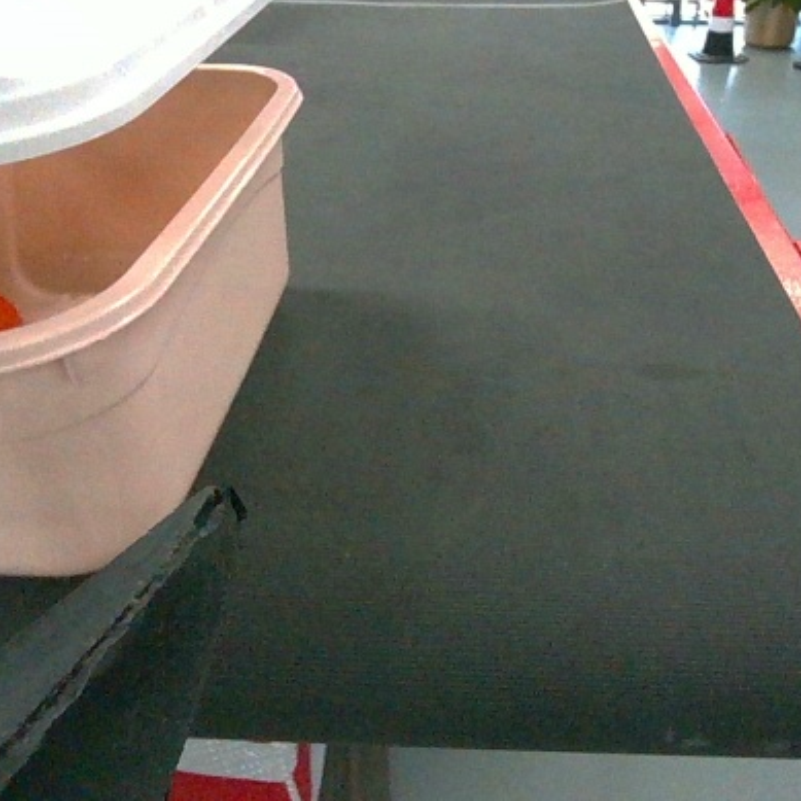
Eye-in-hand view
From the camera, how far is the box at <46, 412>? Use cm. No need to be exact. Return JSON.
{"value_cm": 29}
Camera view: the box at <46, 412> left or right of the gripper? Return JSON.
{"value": "left"}
